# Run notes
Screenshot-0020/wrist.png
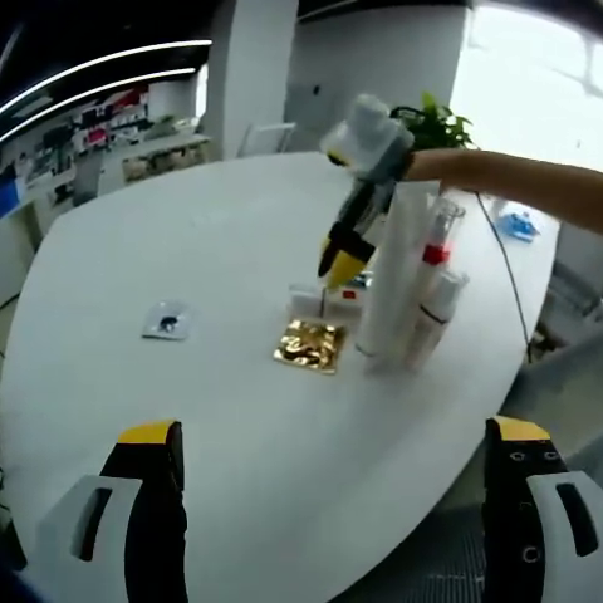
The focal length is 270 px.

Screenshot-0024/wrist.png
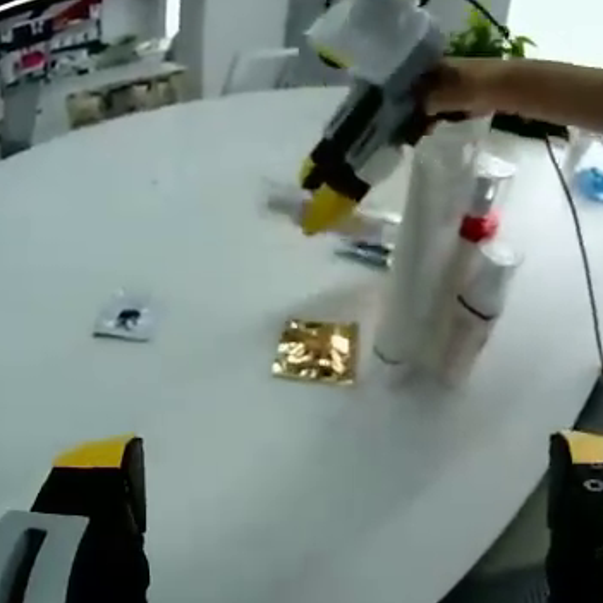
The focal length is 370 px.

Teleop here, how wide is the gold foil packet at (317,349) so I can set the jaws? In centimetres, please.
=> 6.5 cm
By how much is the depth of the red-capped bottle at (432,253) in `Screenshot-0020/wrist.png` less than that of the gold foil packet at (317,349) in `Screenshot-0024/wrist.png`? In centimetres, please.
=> 8.6 cm
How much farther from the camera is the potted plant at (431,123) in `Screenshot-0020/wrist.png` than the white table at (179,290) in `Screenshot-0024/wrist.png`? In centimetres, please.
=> 44.4 cm
